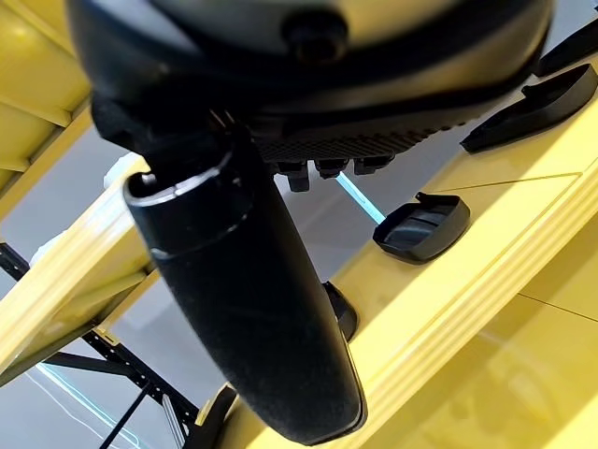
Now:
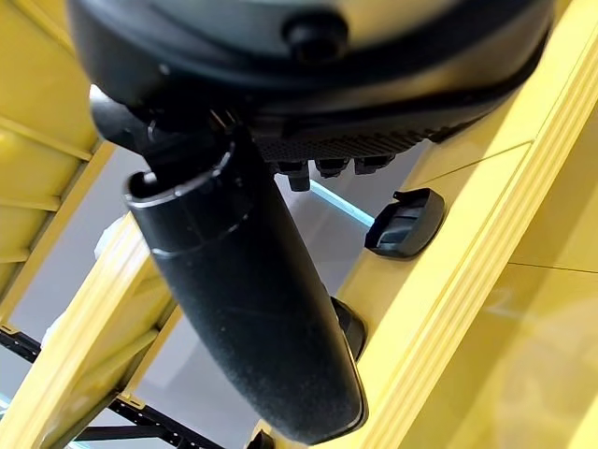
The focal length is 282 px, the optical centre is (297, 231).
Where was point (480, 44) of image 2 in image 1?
on the gripper
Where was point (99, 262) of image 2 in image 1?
[107, 191]
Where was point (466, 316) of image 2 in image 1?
[466, 333]
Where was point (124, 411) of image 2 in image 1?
[97, 344]
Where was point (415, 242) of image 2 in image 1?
[430, 248]
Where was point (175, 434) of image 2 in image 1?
[142, 376]
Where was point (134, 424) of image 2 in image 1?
[104, 358]
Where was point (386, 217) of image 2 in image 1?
[400, 216]
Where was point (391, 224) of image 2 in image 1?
[403, 223]
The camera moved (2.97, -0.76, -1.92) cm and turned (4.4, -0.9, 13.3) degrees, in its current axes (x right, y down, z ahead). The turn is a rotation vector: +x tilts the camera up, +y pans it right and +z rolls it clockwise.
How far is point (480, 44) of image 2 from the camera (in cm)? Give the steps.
In image 1: it moves with the camera, so can't triangulate
Depth by eye ~ 5.0 cm
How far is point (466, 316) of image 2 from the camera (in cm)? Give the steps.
In image 1: (466, 333)
Lens distortion: small
Without the rotation = (466, 333) rotated by (-4.4, 0.9, -13.3) degrees = (499, 315)
Disparity in x = 499 - 466 = 33 px
Pixels from centre = 499 - 297 = 202 px
Depth = (focal length * move right - pixels from centre * move ahead) / disparity = (282 * 2.97 - 202 * (-1.92)) / 33 = (837.54 - (-387.84)) / 33 = 1225.38 / 33 = 37.1 cm
